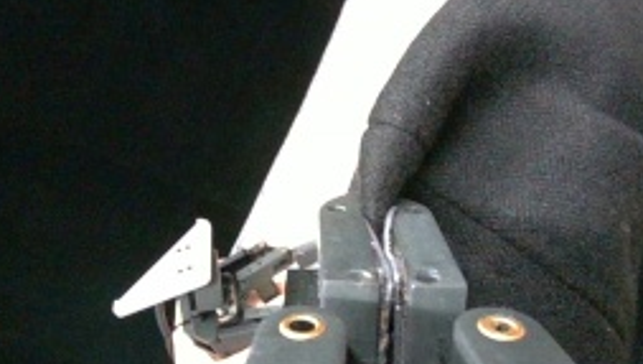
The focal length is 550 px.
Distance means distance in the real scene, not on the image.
**Measure how far the spot at pixel (x=395, y=36) and the spot at pixel (x=62, y=164) are from each other. Roughly is fine. Spell it out.**
Eighty centimetres

**Need depth of the spot at pixel (x=62, y=164) from the camera. Roughly is fine. Spell it out.**
One hundred thirteen centimetres

**Estimate the real-world distance between the spot at pixel (x=24, y=199) and the spot at pixel (x=237, y=319). Roughly is fine. Spell it out.**
Eighty-seven centimetres

**For this image, is the spot at pixel (x=395, y=36) less than 40 centimetres away from the camera? Yes or no?**
No

**camera to the spot at pixel (x=118, y=344) distance pls
Roughly is fine. Spell it out.**
One hundred thirty-one centimetres

**Which is nearer to us in this shot, the spot at pixel (x=230, y=126) or the spot at pixel (x=24, y=199)?**
The spot at pixel (x=24, y=199)

**Compute the depth of the spot at pixel (x=291, y=39) in camera coordinates. Roughly is fine. Spell it out.**
One hundred thirty-nine centimetres

